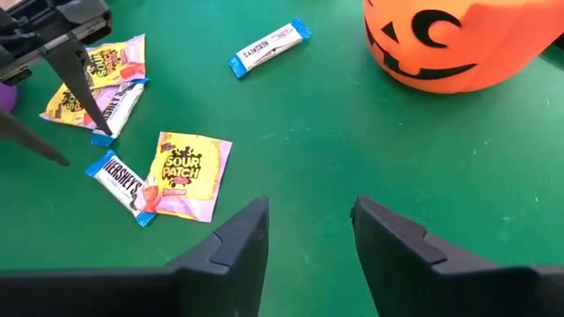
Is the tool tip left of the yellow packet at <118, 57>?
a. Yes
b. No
b
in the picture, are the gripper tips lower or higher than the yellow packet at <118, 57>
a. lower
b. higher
a
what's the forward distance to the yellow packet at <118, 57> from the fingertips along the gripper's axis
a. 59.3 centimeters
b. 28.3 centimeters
b
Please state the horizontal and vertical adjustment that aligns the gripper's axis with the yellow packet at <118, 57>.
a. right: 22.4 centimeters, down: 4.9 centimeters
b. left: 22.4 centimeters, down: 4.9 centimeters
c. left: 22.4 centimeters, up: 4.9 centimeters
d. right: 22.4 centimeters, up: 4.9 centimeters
c
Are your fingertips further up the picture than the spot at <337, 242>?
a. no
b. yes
b
